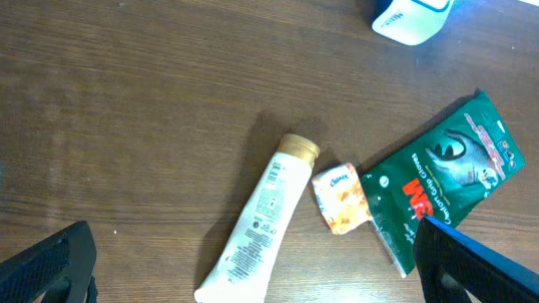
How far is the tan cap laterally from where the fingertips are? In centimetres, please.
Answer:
Should be 4.7 cm to the right.
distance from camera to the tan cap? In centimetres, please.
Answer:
37.1 cm, roughly.
